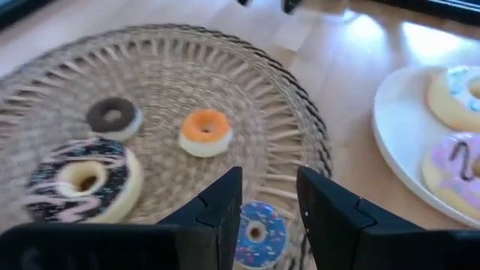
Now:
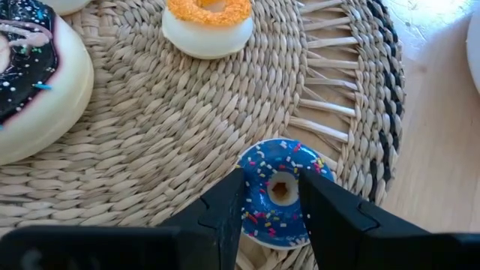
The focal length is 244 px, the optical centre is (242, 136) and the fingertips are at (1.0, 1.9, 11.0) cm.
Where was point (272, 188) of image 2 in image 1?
[250, 232]
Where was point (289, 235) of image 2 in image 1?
[260, 260]
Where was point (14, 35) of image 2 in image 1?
[108, 162]
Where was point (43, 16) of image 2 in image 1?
[119, 149]
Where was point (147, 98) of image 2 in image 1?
[172, 185]
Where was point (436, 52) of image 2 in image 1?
[352, 133]
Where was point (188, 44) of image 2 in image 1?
[195, 151]
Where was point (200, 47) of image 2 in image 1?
[202, 152]
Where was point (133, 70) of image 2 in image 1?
[164, 168]
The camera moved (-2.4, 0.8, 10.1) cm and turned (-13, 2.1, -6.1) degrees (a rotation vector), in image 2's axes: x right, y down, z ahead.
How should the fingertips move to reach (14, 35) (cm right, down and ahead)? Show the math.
In image 1: (108, 162)
Lens distortion: small
Corrected for the turn = (108, 162) rotated by (13, -2.1, 6.1) degrees = (96, 91)
Disparity in x = 96 - 14 = 82 px
Pixels from centre = 96 - 242 = -146 px
Depth = (focal length × move right - pixels from centre × move ahead) / disparity = (244 × (-2.4) - (-146) × 10.1) / 82 = (-585.6 - (-1474.6)) / 82 = 889 / 82 = 10.8 cm
Right of the camera = (x - centre x) × depth / focal length = (14 - 242) × 10.8 / 244 = -10.1 cm
Down from the camera = (y - centre y) × depth / focal length = (35 - 136) × 10.8 / 244 = -4.5 cm
Offset = (right, down, depth) - fingertips = (-10.1, -4.5, 10.8) - (1.0, 1.9, 11.0) = (-11.1, -6.4, -0.2) cm
Between the fingers? no
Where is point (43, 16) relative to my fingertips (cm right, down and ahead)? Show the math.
In image 1: (119, 149)
Lens distortion: small
Corrected for the turn = (119, 149) rotated by (13, -2.1, 6.1) degrees = (107, 79)
Disparity in x = 107 - 43 = 64 px
Pixels from centre = 107 - 242 = -135 px
Depth = (focal length × move right - pixels from centre × move ahead) / disparity = (244 × (-2.4) - (-135) × 10.1) / 64 = (-585.6 - (-1363.5)) / 64 = 777.9 / 64 = 12.2 cm
Right of the camera = (x - centre x) × depth / focal length = (43 - 242) × 12.2 / 244 = -9.9 cm
Down from the camera = (y - centre y) × depth / focal length = (16 - 136) × 12.2 / 244 = -6.0 cm
Offset = (right, down, depth) - fingertips = (-9.9, -6.0, 12.2) - (1.0, 1.9, 11.0) = (-10.9, -7.9, 1.2) cm
Between the fingers? no
